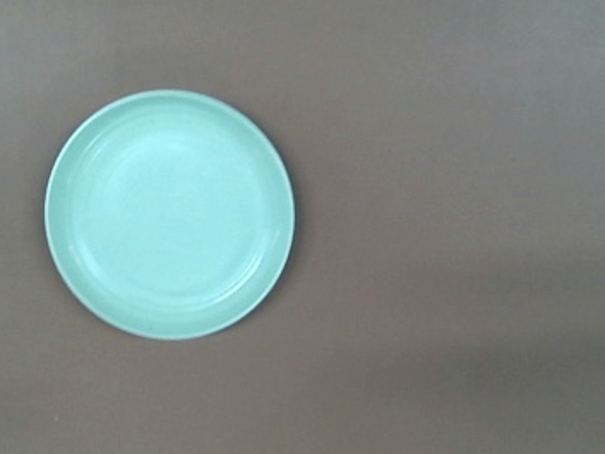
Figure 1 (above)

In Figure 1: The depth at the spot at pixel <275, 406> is 579mm.
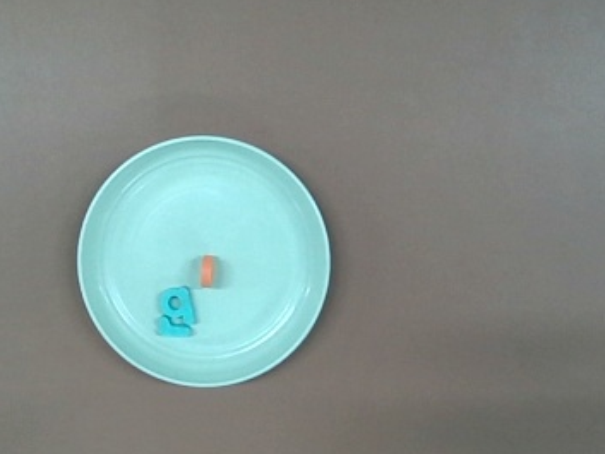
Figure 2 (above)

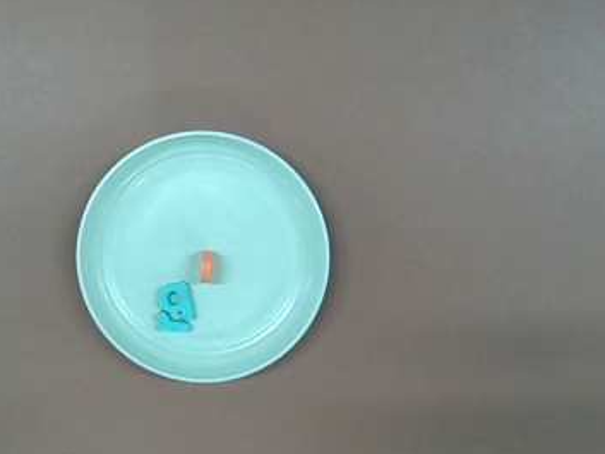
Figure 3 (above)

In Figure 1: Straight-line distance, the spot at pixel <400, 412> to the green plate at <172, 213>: 266mm.
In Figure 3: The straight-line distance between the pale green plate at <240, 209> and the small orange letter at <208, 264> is 51mm.
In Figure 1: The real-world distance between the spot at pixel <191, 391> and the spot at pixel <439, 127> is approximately 307mm.
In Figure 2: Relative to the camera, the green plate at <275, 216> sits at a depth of 534mm.
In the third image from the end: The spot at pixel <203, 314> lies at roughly 547mm from the camera.
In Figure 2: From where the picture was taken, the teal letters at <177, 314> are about 531mm away.
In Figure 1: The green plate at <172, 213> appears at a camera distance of 541mm.
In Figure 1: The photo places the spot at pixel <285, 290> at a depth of 564mm.
